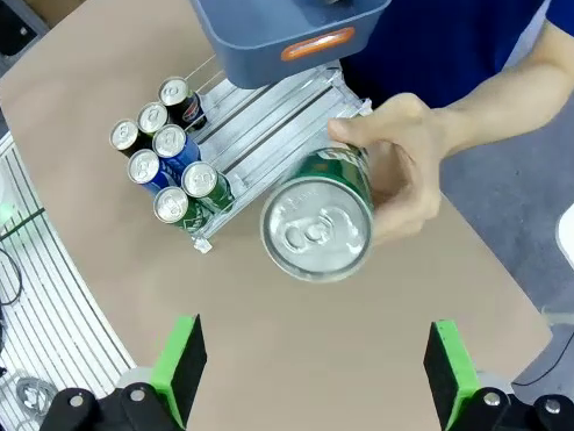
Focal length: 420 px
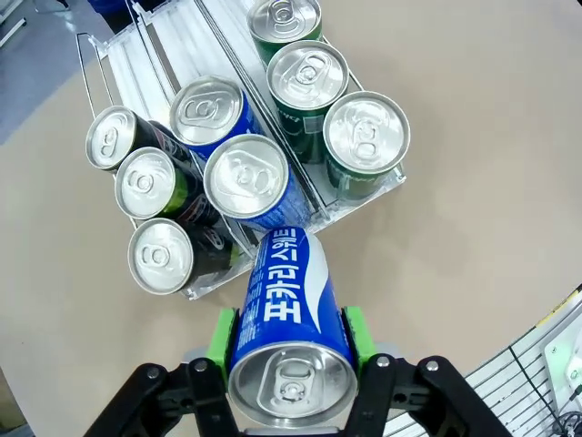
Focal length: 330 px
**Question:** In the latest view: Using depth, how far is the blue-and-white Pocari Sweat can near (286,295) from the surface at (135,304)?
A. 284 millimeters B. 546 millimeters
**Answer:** A

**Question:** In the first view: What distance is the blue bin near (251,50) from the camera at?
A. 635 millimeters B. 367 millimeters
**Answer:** B

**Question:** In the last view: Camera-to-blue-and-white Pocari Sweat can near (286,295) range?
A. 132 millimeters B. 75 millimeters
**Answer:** A

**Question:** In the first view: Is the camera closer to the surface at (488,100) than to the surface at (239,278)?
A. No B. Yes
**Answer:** B

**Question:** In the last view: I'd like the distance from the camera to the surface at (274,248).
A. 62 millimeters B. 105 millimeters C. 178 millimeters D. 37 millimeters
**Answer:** C

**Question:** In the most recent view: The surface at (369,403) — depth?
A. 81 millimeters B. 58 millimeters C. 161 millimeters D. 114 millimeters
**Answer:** A

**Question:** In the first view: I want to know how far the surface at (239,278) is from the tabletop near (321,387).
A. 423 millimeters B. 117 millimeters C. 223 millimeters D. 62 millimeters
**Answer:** C

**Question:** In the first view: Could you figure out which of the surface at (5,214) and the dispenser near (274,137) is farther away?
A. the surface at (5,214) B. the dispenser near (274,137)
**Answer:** A

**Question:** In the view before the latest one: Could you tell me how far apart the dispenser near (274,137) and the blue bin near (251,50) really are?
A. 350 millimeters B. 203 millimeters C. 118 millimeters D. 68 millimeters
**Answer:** A

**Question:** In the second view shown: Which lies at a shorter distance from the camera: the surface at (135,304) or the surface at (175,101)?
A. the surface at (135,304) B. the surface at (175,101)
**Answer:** B

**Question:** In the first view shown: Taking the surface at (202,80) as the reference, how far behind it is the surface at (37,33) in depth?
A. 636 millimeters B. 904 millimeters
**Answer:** B

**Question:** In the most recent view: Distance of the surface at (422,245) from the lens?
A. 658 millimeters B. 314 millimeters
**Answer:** B

